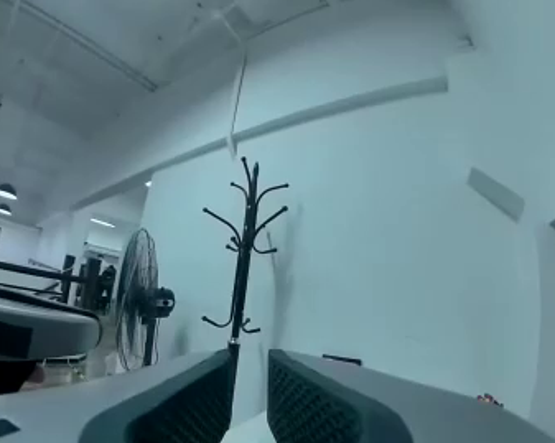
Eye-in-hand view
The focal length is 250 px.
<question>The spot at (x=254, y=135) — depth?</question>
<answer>Roughly 1.56 m from the viewpoint.</answer>
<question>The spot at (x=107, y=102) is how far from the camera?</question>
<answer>About 3.06 m.</answer>
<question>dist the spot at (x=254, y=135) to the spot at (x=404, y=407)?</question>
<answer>Straight line: 1.63 m.</answer>
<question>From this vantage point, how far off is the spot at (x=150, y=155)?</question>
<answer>Approximately 2.22 m.</answer>
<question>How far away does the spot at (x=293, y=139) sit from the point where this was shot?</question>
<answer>1.38 m, roughly.</answer>
